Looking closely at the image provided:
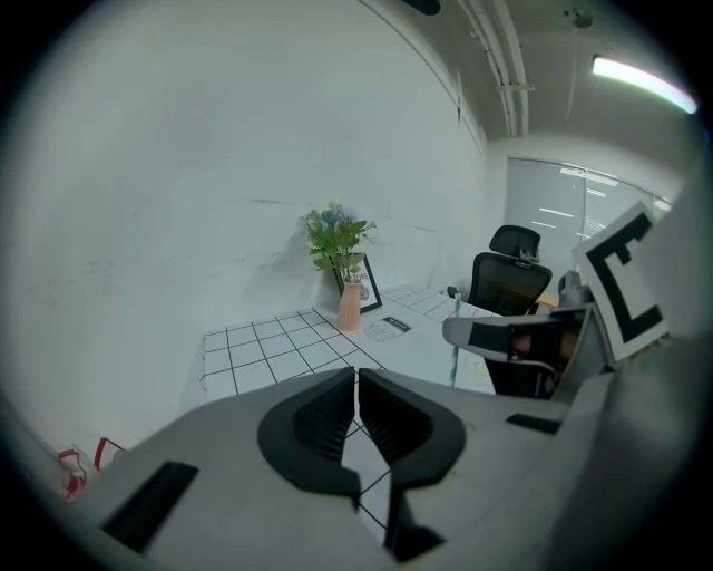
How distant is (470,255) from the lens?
6.218ft

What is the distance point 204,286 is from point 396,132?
877 mm

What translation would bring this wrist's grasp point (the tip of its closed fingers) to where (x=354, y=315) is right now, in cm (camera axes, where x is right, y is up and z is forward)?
(-1.2, -2.4, 32.3)

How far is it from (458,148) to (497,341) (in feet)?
5.24

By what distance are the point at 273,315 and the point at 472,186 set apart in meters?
2.06

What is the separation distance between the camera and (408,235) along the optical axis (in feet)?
2.68

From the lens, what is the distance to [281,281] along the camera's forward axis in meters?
0.46

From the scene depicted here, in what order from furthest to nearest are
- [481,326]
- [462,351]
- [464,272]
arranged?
1. [464,272]
2. [462,351]
3. [481,326]

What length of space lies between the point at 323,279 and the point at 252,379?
36.3cm

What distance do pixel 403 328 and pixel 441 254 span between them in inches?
37.30

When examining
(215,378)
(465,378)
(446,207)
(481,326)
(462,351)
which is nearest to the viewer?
(481,326)

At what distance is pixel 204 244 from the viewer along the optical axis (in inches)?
11.82

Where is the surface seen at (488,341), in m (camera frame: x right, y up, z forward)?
(0.102, -0.043, 0.106)

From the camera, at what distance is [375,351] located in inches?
14.72

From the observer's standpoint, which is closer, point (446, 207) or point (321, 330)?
point (321, 330)

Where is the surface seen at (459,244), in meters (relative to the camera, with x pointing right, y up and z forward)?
(0.997, 0.392, 1.452)

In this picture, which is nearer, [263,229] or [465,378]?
[465,378]

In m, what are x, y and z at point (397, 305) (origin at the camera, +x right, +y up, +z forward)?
(0.159, -0.076, 0.638)

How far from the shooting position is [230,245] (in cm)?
34.1

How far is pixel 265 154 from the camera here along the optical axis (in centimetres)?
32.3

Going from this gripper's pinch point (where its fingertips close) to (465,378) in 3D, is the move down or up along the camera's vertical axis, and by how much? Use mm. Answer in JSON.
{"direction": "down", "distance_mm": 149}

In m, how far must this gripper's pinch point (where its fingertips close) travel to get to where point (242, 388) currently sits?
0.27

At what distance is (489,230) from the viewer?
1.94 metres

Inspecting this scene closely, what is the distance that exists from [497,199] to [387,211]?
2318mm

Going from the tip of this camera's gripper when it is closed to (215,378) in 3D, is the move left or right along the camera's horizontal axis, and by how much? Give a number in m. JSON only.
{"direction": "left", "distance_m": 0.269}

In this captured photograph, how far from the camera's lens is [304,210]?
441mm

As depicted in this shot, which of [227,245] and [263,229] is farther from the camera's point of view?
[263,229]
